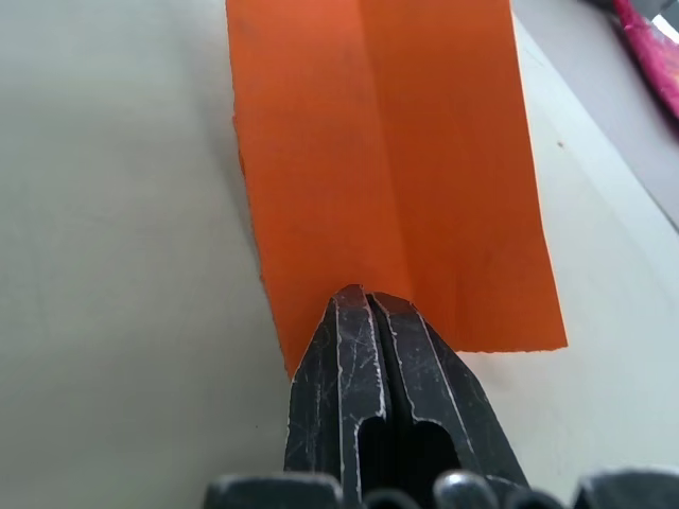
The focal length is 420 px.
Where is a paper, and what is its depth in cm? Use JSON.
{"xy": [385, 143], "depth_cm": 12.5}
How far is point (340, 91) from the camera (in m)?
0.12
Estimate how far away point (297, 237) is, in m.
0.11
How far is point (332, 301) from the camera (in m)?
0.09
